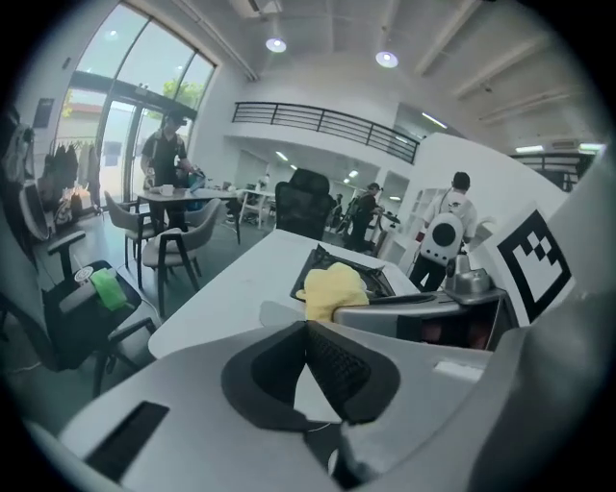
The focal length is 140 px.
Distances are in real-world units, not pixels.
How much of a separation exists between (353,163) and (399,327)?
16.636 ft

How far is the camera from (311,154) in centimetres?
438.3

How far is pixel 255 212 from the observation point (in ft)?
10.97

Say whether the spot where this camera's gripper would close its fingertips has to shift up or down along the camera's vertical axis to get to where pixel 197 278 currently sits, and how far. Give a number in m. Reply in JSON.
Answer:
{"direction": "down", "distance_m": 0.237}

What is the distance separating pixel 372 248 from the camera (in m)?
3.51

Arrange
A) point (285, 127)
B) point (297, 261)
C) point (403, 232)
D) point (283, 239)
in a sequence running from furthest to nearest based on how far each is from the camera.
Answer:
point (285, 127), point (403, 232), point (283, 239), point (297, 261)

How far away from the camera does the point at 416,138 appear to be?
3.19 m

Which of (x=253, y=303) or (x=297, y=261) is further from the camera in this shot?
(x=297, y=261)

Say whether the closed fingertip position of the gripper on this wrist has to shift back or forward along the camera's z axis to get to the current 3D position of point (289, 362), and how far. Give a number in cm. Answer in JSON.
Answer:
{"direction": "back", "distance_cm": 3.0}

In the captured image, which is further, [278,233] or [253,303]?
[278,233]

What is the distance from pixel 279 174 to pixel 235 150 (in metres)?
2.02

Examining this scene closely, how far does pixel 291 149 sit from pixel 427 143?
4.15 meters

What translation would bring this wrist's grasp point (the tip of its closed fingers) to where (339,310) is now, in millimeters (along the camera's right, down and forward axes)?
(22, 6, 18)

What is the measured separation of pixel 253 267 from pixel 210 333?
221mm

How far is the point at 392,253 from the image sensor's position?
2942 mm

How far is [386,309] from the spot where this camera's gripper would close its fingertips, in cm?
5.5

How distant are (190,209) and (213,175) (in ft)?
7.03

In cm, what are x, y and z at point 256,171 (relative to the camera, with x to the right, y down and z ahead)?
(-225.7, -340.7, 589.4)

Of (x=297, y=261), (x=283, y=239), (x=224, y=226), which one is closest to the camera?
(x=297, y=261)

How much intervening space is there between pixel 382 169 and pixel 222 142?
5.07 m

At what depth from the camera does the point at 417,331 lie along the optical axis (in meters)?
0.08

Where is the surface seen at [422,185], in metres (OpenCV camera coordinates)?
(2.722, -1.465, 2.780)

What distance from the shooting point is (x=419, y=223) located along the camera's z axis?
2.50m

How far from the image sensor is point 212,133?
10.675 feet

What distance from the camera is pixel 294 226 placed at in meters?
1.19

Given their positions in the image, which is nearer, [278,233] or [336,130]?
[278,233]

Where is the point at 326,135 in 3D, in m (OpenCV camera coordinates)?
(0.551, -3.135, 3.483)
